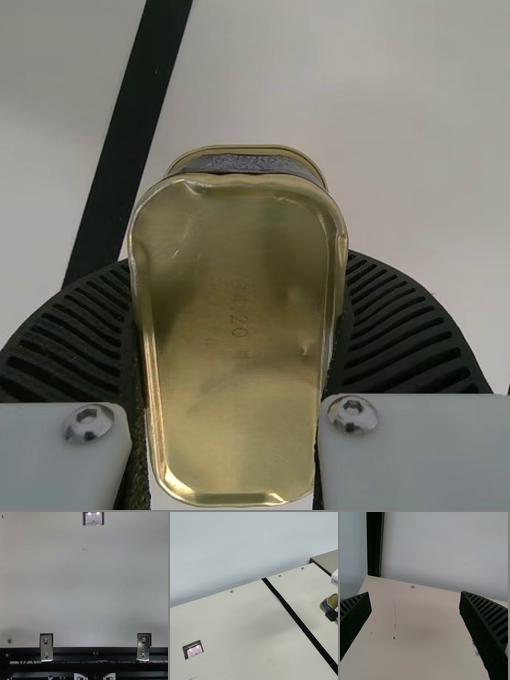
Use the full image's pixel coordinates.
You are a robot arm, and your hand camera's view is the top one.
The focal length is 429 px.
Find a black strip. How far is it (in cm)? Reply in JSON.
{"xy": [123, 163], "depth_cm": 24.3}
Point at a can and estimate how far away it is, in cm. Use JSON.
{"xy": [236, 338], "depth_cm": 9.7}
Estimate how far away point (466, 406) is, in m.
0.065
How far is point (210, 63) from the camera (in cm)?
25.4
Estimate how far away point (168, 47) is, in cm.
24.7
